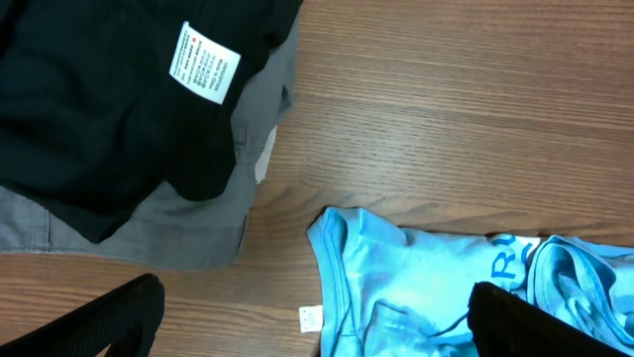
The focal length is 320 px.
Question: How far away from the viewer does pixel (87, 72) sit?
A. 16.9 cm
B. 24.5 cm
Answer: A

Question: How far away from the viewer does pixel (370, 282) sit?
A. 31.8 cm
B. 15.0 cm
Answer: A

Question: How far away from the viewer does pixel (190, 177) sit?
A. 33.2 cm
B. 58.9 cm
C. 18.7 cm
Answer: C

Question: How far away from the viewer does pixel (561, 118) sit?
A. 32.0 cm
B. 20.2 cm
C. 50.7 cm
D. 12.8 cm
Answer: A

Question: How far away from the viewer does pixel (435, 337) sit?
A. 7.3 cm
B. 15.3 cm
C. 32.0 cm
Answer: C

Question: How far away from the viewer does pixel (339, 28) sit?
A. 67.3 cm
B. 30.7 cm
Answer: B

